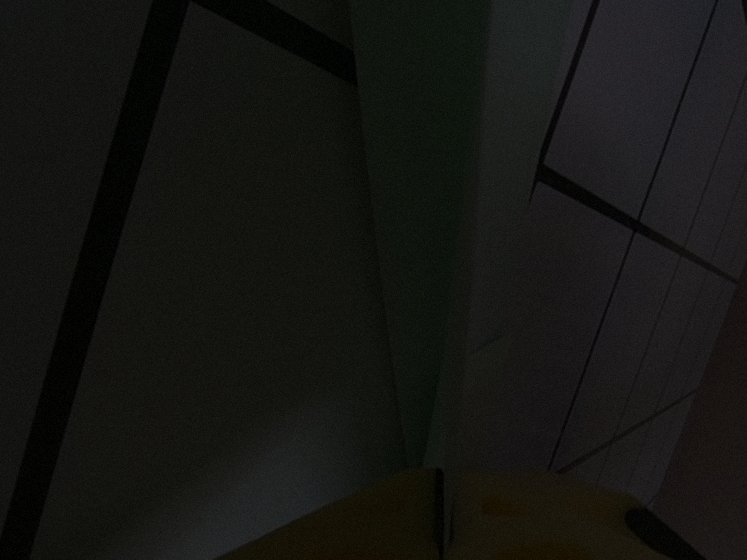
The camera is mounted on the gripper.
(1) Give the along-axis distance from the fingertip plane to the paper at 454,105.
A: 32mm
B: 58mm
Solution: A
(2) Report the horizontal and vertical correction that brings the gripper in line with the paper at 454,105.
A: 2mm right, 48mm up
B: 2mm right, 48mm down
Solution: A
